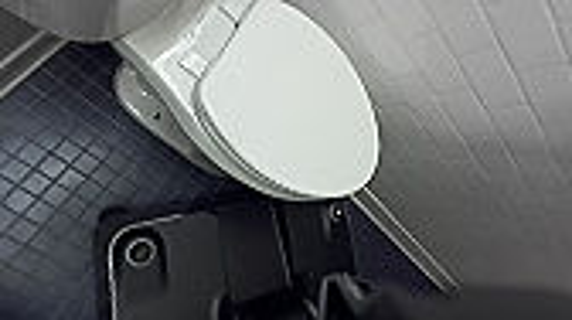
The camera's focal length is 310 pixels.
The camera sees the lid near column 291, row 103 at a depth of 0.608 m.
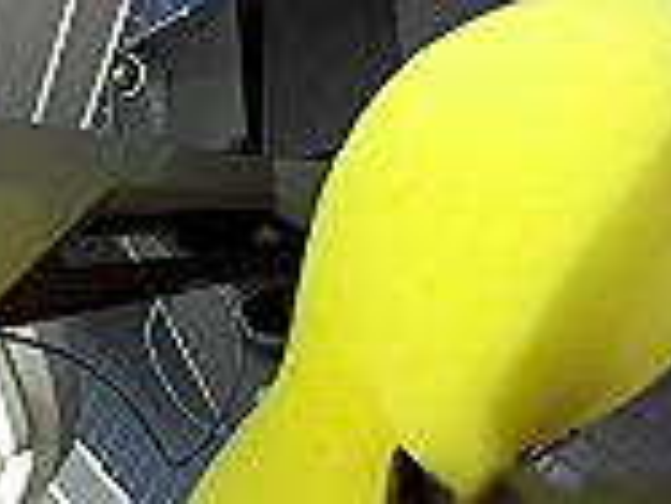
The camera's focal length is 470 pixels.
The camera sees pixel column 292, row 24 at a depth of 0.566 m.
